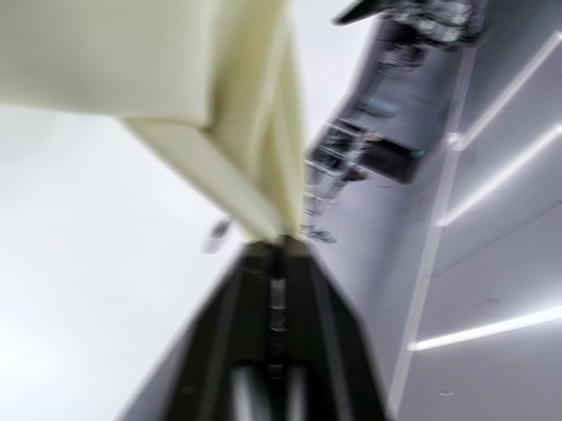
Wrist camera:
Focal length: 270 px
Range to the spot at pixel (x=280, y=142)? It's 3.9 in away.
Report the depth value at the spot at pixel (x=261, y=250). Around 3.1 in.
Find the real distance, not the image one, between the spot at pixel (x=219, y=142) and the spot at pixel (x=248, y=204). Estimated: 1.1 in.
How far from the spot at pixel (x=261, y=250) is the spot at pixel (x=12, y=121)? roughly 4.2 in
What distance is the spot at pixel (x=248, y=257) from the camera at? Around 2.9 in.
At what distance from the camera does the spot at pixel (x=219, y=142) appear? Approximately 3.8 in.
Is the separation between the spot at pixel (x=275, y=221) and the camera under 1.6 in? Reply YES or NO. NO
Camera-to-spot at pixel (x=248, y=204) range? I'd say 3.5 in.
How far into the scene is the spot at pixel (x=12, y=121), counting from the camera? 3.9 in or so.
